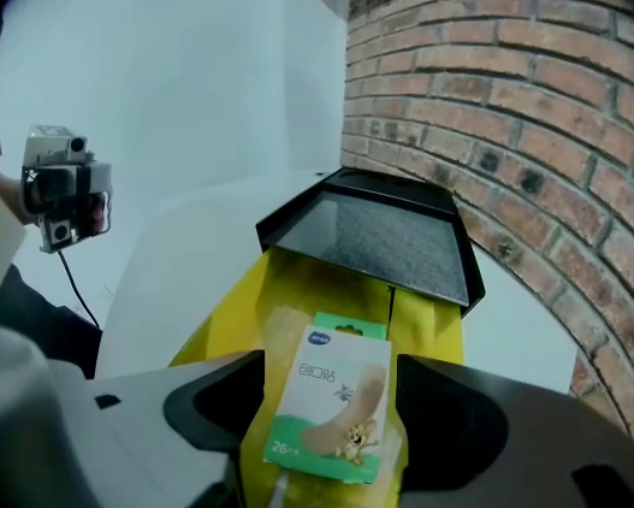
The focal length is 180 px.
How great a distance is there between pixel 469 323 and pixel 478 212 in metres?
0.228

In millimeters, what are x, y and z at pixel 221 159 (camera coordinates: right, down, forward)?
(-300, -299, 514)

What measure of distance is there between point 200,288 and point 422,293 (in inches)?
10.02

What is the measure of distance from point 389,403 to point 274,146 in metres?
0.686

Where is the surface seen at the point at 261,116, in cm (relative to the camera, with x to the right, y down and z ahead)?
(-17.7, -43.1, 49.2)

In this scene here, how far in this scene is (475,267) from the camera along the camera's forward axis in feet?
0.419

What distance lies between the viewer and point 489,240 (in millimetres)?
256

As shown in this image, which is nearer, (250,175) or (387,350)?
(387,350)

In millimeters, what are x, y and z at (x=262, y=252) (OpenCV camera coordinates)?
(-58, -2, 192)

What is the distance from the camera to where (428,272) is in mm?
146

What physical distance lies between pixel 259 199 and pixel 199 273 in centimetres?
25.0

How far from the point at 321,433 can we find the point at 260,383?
0.065 m

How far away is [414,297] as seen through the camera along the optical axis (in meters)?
0.189

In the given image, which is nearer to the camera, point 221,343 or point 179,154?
point 221,343

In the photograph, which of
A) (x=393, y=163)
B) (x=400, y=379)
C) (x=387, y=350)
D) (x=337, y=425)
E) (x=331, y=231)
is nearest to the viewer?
(x=400, y=379)

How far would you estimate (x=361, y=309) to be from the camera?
0.599ft

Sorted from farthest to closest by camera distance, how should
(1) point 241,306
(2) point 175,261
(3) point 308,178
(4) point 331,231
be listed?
(3) point 308,178 → (2) point 175,261 → (4) point 331,231 → (1) point 241,306

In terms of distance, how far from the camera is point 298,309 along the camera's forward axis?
0.613ft

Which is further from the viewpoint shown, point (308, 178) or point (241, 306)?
point (308, 178)

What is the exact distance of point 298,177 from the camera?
560mm

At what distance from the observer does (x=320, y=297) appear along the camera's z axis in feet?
0.646

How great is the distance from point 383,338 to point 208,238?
312 millimetres

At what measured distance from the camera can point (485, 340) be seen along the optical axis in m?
0.143
